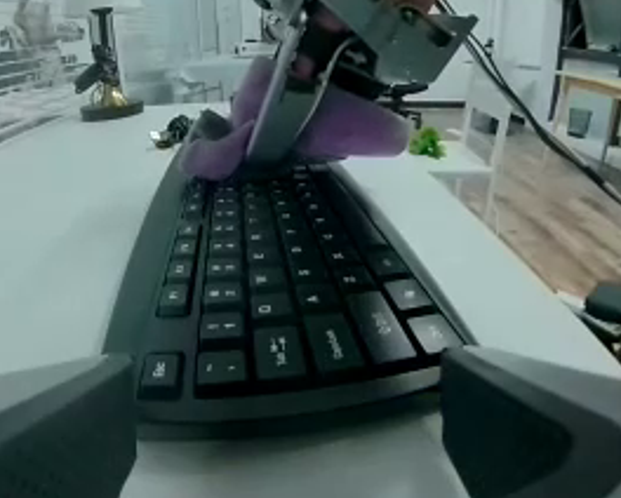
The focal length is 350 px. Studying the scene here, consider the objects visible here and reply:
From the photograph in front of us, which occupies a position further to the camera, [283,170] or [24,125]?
[24,125]

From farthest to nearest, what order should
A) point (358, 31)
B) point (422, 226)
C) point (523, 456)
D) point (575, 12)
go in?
1. point (575, 12)
2. point (422, 226)
3. point (358, 31)
4. point (523, 456)

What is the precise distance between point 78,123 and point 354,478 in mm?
740

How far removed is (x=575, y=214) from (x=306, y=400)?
8.033ft

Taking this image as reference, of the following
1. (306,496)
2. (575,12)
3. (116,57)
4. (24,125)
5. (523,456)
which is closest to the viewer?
(523,456)

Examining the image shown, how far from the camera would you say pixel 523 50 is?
11.575ft

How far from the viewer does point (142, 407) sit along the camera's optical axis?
105 millimetres

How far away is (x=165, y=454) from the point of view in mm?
108

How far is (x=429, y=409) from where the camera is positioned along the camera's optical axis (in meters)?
0.12

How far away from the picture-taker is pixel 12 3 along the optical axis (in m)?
0.41

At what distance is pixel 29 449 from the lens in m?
0.05

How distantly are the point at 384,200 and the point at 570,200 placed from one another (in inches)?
97.85

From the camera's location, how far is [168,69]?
4.559 feet

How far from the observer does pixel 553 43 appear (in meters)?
3.22

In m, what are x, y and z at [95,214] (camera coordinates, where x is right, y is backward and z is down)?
(-0.175, -0.260, -0.023)

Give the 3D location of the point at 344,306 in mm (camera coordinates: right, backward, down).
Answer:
(14, -147, 24)

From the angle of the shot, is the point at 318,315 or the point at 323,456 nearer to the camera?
the point at 323,456

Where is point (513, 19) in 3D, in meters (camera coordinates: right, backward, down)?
(2.600, -3.516, -2.760)

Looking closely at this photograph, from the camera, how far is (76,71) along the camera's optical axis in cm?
63.0

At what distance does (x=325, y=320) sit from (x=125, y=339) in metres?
0.08

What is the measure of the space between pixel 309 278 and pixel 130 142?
0.41m

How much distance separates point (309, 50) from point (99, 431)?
0.706 feet

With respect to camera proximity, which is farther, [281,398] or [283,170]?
[283,170]
